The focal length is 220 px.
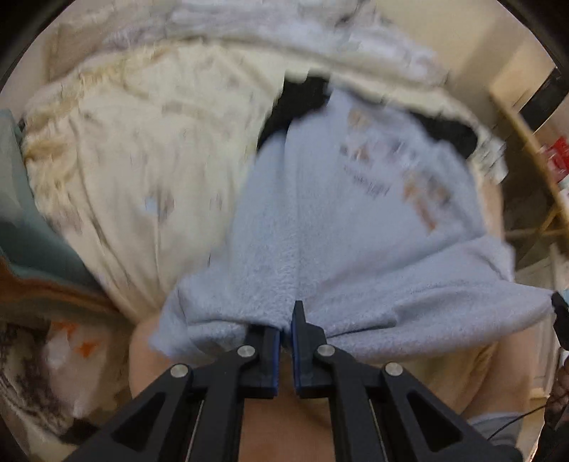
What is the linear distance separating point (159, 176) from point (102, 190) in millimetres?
109

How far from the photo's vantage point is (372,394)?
2.41 inches

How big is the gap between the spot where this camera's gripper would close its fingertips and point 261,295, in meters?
0.02

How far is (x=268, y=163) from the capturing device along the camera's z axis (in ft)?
0.76

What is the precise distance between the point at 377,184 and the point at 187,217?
24.4 cm

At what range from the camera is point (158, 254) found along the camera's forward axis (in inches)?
9.12

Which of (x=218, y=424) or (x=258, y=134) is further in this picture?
(x=258, y=134)

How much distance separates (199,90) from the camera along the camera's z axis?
0.40 meters

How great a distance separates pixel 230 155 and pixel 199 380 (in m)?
0.31

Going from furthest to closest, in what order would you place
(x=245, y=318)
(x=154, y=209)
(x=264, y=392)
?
(x=154, y=209) → (x=245, y=318) → (x=264, y=392)

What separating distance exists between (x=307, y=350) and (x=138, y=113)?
562mm

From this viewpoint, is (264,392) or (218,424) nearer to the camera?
(218,424)

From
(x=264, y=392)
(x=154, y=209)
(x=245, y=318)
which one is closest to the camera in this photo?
(x=264, y=392)

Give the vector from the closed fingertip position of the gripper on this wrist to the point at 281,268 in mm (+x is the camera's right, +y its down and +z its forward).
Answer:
(-2, -23, 12)

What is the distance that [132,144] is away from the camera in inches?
12.17

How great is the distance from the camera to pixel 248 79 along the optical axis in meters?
0.43

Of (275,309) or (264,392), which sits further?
(275,309)

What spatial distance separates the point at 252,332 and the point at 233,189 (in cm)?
22.2

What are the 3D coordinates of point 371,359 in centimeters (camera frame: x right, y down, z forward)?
(5.4, 6.9, 11.9)

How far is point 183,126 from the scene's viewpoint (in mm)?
337

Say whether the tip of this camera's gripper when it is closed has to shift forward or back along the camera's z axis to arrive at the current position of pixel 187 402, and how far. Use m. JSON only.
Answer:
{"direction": "back", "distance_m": 0.075}

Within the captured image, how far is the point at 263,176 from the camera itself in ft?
0.72

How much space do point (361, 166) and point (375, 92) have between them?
449mm

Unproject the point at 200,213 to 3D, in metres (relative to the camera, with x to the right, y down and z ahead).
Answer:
(-0.108, -0.045, 0.261)

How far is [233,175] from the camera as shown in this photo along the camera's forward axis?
29.0 centimetres

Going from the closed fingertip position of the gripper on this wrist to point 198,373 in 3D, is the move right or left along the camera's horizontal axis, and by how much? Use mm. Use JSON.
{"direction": "left", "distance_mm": 33}

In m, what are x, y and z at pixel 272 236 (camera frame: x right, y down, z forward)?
(-0.010, -0.009, 0.162)
